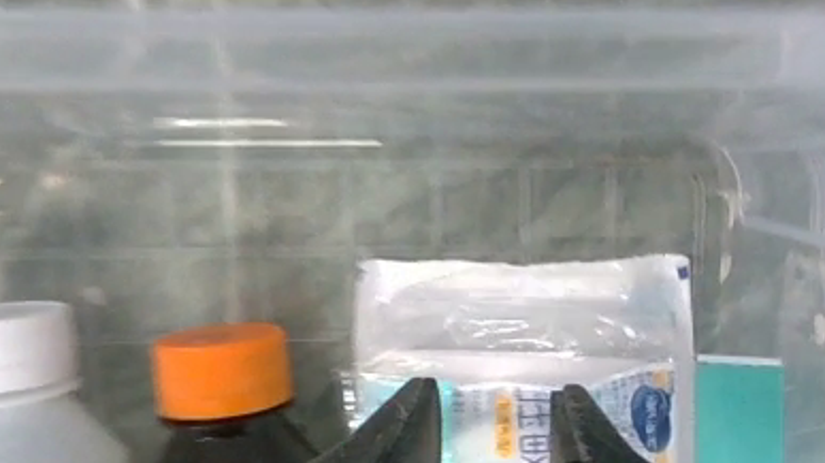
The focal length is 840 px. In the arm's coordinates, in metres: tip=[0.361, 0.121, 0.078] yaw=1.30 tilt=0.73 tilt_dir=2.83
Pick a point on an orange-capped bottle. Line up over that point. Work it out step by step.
Orange-capped bottle: at (224, 380)
Where the gripper would land: (507, 338)
Offset right in the picture ≈ -0.061 m
Offset up in the picture ≈ -0.005 m
Picture right, in the arm's axes = (cos(yaw), sin(yaw)) = (cos(1.30), sin(1.30)) = (0.267, 0.964)
Picture up, in the arm's axes = (-sin(yaw), cos(yaw)) = (-0.964, 0.267)
Move = offset right · picture right + offset up · picture up = -0.061 · (0.267, 0.964) + (-0.005) · (-0.964, 0.267) = (-0.011, -0.060) m
Goal = tip + move = (0.361, 0.121) + (-0.011, -0.060) = (0.350, 0.061) m
Distance to move = √((-0.011)² + (-0.060)²) = 0.061 m
Lined up to begin with (within 0.02 m)? 0.061 ≥ 0.02, so no
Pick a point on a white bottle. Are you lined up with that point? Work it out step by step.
White bottle: at (15, 459)
Where the gripper would land: (507, 338)
Offset right in the picture ≈ -0.104 m
Offset up in the picture ≈ -0.021 m
Picture right, in the arm's axes = (cos(yaw), sin(yaw)) = (cos(1.30), sin(1.30)) = (0.267, 0.964)
Picture up, in the arm's axes = (-sin(yaw), cos(yaw)) = (-0.964, 0.267)
Move = offset right · picture right + offset up · picture up = -0.104 · (0.267, 0.964) + (-0.021) · (-0.964, 0.267) = (-0.008, -0.106) m
Goal = tip + move = (0.361, 0.121) + (-0.008, -0.106) = (0.353, 0.015) m
Distance to move = √((-0.008)² + (-0.106)²) = 0.106 m
Lined up (within 0.02 m)? 0.106 ≥ 0.02, so no
